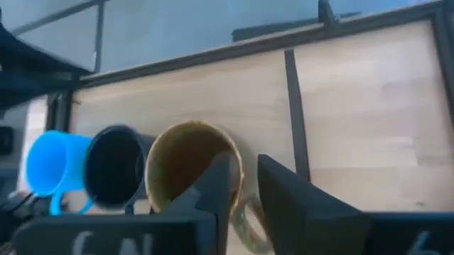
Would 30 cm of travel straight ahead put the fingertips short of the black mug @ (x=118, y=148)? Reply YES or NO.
NO.
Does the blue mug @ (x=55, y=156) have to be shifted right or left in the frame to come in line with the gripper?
right
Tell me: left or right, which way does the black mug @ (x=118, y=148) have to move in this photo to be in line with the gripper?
right
